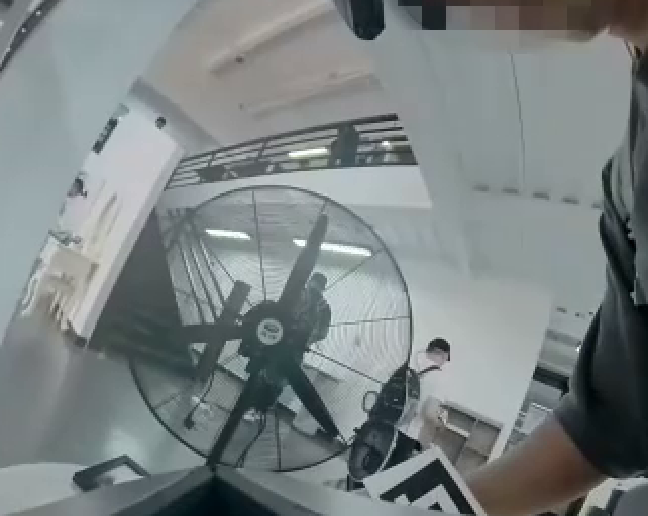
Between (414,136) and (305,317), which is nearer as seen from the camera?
(305,317)

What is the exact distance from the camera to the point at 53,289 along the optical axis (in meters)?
2.117

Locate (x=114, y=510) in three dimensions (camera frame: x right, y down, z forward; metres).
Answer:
(-0.048, 0.065, 0.048)

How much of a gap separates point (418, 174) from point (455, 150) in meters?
0.643

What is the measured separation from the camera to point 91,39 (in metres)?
0.425

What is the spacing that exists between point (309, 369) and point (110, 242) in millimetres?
2446

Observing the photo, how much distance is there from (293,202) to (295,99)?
5714 mm

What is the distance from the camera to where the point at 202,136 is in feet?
19.099

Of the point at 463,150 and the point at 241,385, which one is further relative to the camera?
the point at 463,150

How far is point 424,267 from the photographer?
3.749 metres

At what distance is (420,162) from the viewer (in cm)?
231.8

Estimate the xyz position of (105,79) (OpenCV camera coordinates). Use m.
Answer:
(-0.390, -0.382, 0.471)

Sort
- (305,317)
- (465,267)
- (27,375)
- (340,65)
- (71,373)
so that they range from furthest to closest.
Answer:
(340,65) → (465,267) → (71,373) → (27,375) → (305,317)

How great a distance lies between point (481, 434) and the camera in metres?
2.716

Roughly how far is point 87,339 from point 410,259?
11.742 feet

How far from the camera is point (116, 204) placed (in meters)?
2.630

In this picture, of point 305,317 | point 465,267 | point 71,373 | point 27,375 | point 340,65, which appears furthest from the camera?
point 340,65

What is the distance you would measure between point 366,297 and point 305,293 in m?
0.165

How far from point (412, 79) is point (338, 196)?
1.584 metres

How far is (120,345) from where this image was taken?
2.134 m

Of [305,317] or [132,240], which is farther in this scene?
[132,240]

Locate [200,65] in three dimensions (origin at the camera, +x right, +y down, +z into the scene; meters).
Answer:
(-2.103, -3.917, 5.357)

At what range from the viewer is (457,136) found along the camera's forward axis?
2.279m
